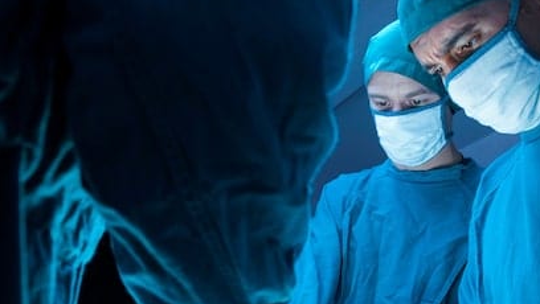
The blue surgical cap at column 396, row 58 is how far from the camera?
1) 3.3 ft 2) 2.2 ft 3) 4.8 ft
3
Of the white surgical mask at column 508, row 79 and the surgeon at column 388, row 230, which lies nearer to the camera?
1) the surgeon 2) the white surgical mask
2
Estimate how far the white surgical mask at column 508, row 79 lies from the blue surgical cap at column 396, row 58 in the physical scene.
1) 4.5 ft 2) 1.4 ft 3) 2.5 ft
2
